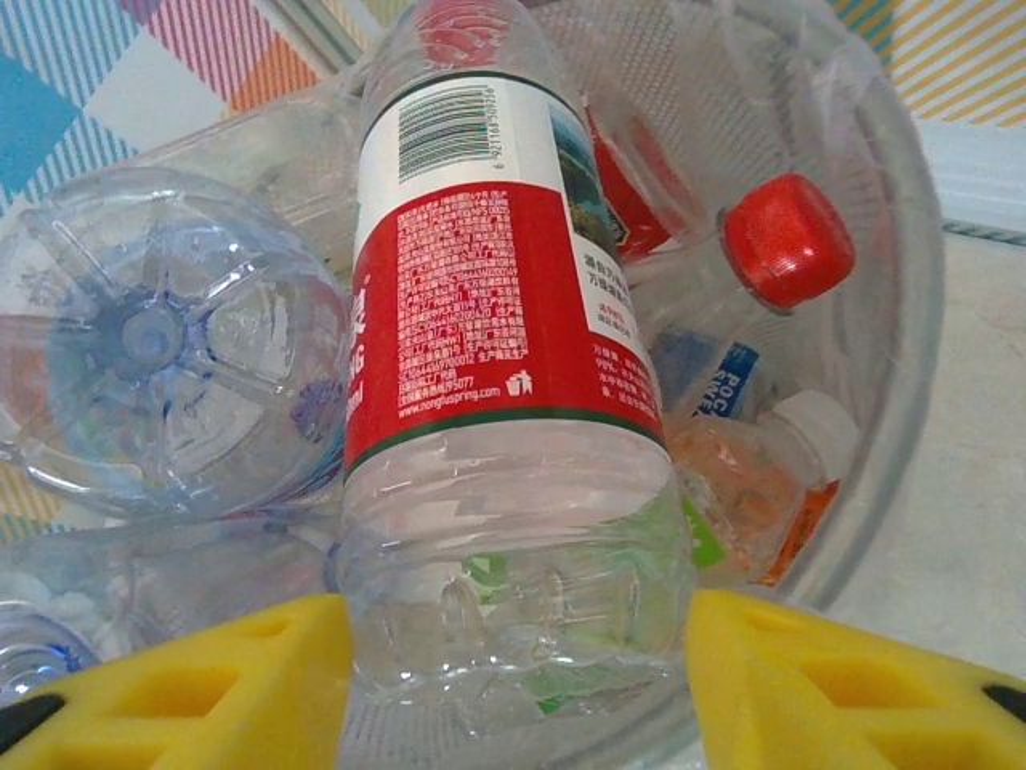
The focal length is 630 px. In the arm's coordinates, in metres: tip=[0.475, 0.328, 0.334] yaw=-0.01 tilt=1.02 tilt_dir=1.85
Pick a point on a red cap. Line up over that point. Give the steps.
Red cap: pixel (789, 247)
Spot straight below the gripper: (522, 627)
Error right in the image ≈ 0.052 m
Error up in the image ≈ 0.085 m
Image right, in the arm's axes = (cos(yaw), sin(yaw)) = (cos(-0.01), sin(-0.01)) = (1.000, -0.010)
Image up, in the arm's axes = (-sin(yaw), cos(yaw)) = (0.010, 1.000)
Move = error right * image right + error up * image up = 0.052 * (1.000, -0.010) + 0.085 * (0.010, 1.000) = (0.053, 0.084) m
New position = tip + move = (0.475, 0.328) + (0.053, 0.084) = (0.528, 0.412) m
Distance to move = sqrt(0.053^2 + 0.084^2) = 0.099 m
Lined up already (within 0.02 m)? 0.099 >= 0.02, so no
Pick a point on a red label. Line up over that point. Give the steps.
Red label: pixel (472, 329)
Spot straight below the gripper: (522, 627)
Error right in the image ≈ -0.002 m
Error up in the image ≈ 0.047 m
Image right, in the arm's axes = (cos(yaw), sin(yaw)) = (cos(-0.01), sin(-0.01)) = (1.000, -0.010)
Image up, in the arm's axes = (-sin(yaw), cos(yaw)) = (0.010, 1.000)
Move = error right * image right + error up * image up = -0.002 * (1.000, -0.010) + 0.047 * (0.010, 1.000) = (-0.002, 0.047) m
New position = tip + move = (0.475, 0.328) + (-0.002, 0.047) = (0.473, 0.375) m
Distance to move = sqrt((-0.002)^2 + 0.047^2) = 0.047 m
Lined up already (within 0.02 m)? 0.047 >= 0.02, so no
